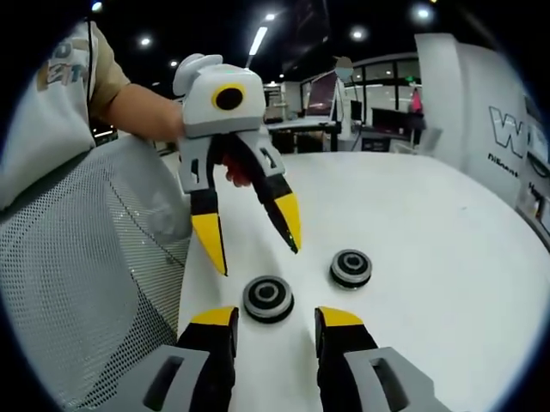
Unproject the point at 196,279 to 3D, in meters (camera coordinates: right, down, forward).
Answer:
(-0.088, 0.067, 0.177)

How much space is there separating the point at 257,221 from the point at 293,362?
195mm

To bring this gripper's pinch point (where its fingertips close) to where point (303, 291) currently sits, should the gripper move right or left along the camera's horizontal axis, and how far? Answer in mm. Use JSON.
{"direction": "right", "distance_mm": 21}

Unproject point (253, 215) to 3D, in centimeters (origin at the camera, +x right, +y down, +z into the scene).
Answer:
(-3.6, -0.3, 28.0)

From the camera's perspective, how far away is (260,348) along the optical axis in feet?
0.381

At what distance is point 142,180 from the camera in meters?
0.212

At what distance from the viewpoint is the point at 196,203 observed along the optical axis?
5.12 inches

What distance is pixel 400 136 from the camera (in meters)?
1.643

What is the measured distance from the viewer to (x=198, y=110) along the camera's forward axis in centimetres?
12.1

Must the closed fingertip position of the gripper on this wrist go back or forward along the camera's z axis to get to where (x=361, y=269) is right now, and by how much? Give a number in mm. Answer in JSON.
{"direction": "forward", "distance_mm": 29}

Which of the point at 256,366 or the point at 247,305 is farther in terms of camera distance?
the point at 247,305

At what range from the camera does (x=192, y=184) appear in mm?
135

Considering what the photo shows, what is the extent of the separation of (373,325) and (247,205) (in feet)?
0.851

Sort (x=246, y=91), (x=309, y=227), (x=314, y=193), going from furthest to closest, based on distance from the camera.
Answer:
(x=314, y=193) > (x=309, y=227) > (x=246, y=91)

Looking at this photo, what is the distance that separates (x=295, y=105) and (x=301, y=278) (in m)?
4.926

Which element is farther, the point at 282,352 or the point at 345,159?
the point at 345,159

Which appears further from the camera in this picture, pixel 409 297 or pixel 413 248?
pixel 413 248

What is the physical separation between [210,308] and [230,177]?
0.144 metres

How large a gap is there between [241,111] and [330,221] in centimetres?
18.9

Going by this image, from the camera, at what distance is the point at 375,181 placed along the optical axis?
0.388 m

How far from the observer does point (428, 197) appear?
31.7 cm

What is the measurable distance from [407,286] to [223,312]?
181mm

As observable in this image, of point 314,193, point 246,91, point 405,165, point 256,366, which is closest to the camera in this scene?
point 256,366

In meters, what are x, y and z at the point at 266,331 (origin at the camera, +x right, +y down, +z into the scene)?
(-0.009, 0.094, 0.129)

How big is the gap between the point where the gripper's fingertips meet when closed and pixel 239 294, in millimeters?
55

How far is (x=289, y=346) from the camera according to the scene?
11.6 centimetres

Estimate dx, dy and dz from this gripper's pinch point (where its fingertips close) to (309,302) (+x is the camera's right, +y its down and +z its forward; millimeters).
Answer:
(26, 15, 25)
